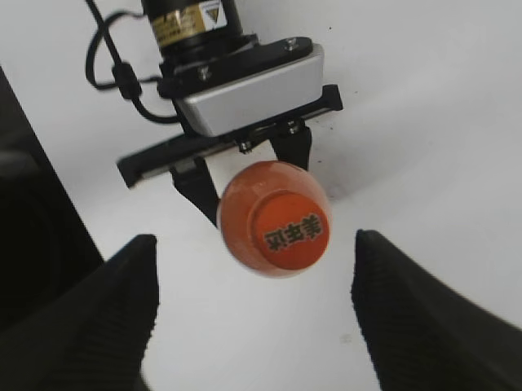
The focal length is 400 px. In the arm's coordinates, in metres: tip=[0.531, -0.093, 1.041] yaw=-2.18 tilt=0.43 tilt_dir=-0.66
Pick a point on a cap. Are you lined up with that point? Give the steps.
Cap: at (289, 228)
Spot straight below the gripper: (256, 249)
Offset right in the picture ≈ 0.012 m
Offset up in the picture ≈ 0.009 m
Picture right, in the arm's axes = (cos(yaw), sin(yaw)) = (cos(-2.18), sin(-2.18)) = (-0.572, -0.820)
Picture up, in the arm's axes = (-sin(yaw), cos(yaw)) = (0.820, -0.572)
Move = offset right × picture right + offset up × picture up = 0.012 × (-0.572, -0.820) + 0.009 × (0.820, -0.572) = (0.001, -0.015) m
New position = tip + move = (0.531, -0.093) + (0.001, -0.015) = (0.532, -0.108) m
Distance to move = √(0.001² + (-0.015)²) = 0.015 m
Lined up (within 0.02 m)? 0.015 < 0.02, so yes
